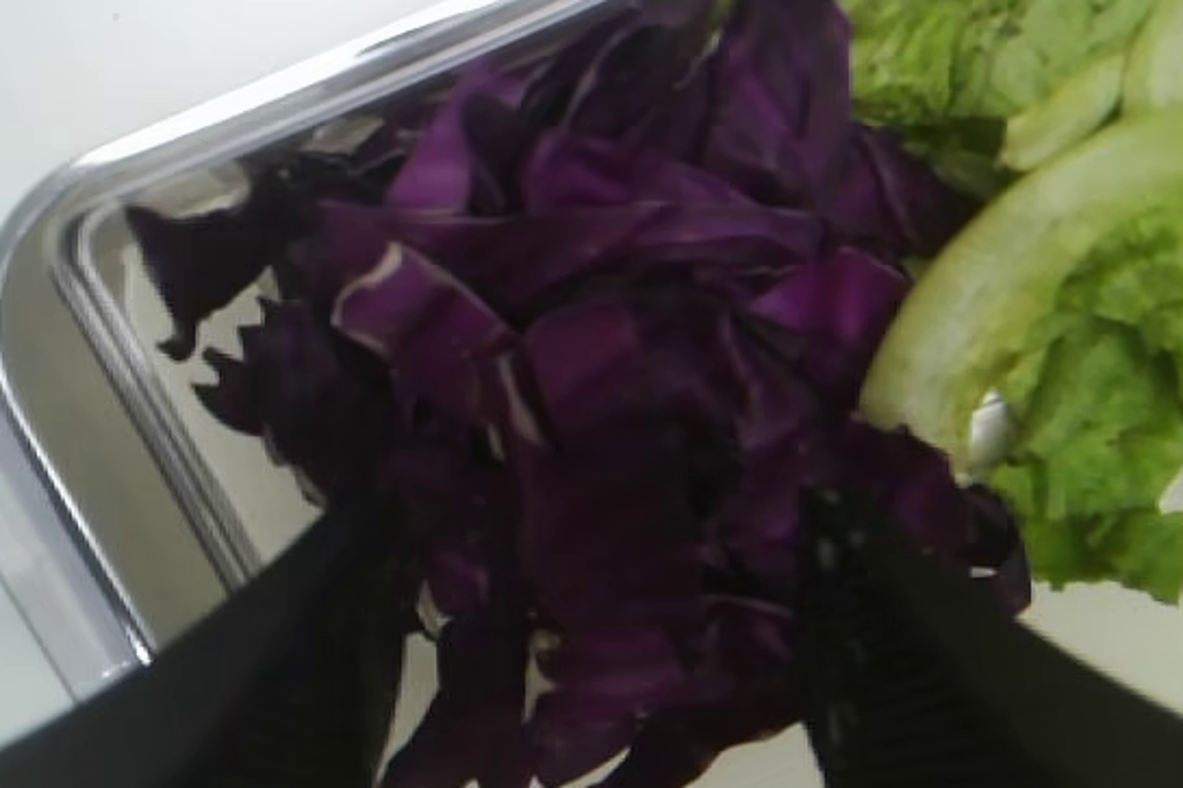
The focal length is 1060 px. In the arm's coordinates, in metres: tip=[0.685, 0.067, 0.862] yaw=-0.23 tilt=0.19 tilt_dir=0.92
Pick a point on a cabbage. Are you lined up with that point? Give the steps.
Cabbage: at (613, 328)
Going straight down, the gripper lands at: (584, 486)
Error right in the picture: about 0.004 m
Error up in the picture: about 0.022 m
Picture right, in the arm's axes = (cos(yaw), sin(yaw)) = (cos(-0.23), sin(-0.23)) = (0.974, -0.228)
Picture up, in the arm's axes = (-sin(yaw), cos(yaw)) = (0.228, 0.974)
Move = error right * picture right + error up * picture up = 0.004 * (0.974, -0.228) + 0.022 * (0.228, 0.974) = (0.009, 0.021) m
Goal = tip + move = (0.685, 0.067) + (0.009, 0.021) = (0.694, 0.088) m
Length of the move = sqrt(0.009^2 + 0.021^2) = 0.023 m
Lined up (within 0.02 m)? 0.023 >= 0.02, so no
